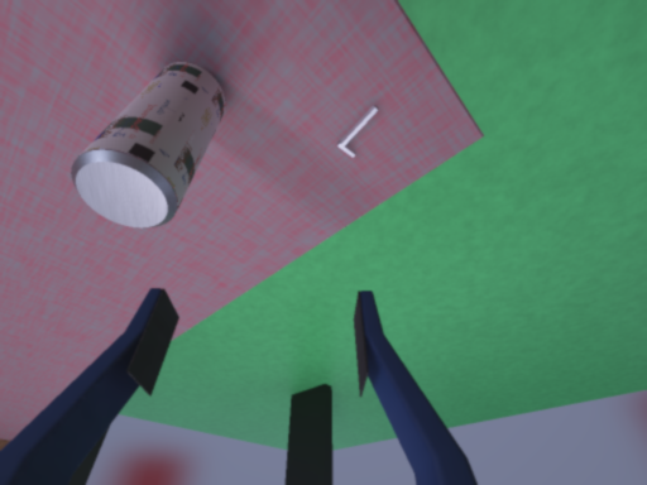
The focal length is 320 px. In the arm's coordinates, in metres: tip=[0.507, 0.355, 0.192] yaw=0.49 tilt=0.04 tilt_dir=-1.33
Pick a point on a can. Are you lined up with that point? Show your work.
Can: pixel (152, 148)
Where the gripper would land: (295, 104)
Gap right in the picture ≈ -0.067 m
Gap up in the picture ≈ 0.025 m (as if seen from straight overhead; perspective puts the point's pixel below the landing spot)
Picture right, in the arm's axes = (cos(yaw), sin(yaw)) = (cos(0.49), sin(0.49)) = (0.882, 0.471)
Picture up, in the arm's axes = (-sin(yaw), cos(yaw)) = (-0.471, 0.882)
Move = gap right * picture right + gap up * picture up = -0.067 * (0.882, 0.471) + 0.025 * (-0.471, 0.882) = (-0.071, -0.010) m
Goal = tip + move = (0.507, 0.355) + (-0.071, -0.010) = (0.436, 0.345) m
Length of the move = sqrt((-0.071)^2 + (-0.010)^2) = 0.072 m
Lined up (within 0.02 m)? 0.072 >= 0.02, so no
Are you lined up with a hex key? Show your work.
Hex key: pixel (355, 131)
Where the gripper would land: (295, 104)
Gap right in the picture ≈ 0.052 m
Gap up in the picture ≈ -0.020 m
Picture right, in the arm's axes = (cos(yaw), sin(yaw)) = (cos(0.49), sin(0.49)) = (0.882, 0.471)
Picture up, in the arm's axes = (-sin(yaw), cos(yaw)) = (-0.471, 0.882)
Move = gap right * picture right + gap up * picture up = 0.052 * (0.882, 0.471) + (-0.020) * (-0.471, 0.882) = (0.055, 0.007) m
Goal = tip + move = (0.507, 0.355) + (0.055, 0.007) = (0.562, 0.362) m
Length of the move = sqrt(0.055^2 + 0.007^2) = 0.055 m
Lined up (within 0.02 m)? 0.055 >= 0.02, so no
